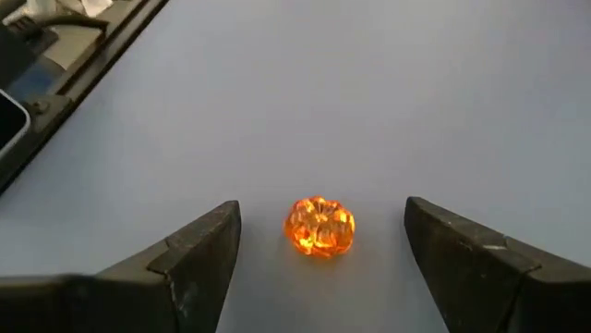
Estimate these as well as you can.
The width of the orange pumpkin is 23mm.
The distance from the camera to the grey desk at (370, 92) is 147mm.
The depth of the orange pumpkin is 100mm.
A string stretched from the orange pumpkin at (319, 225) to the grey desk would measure 78mm.
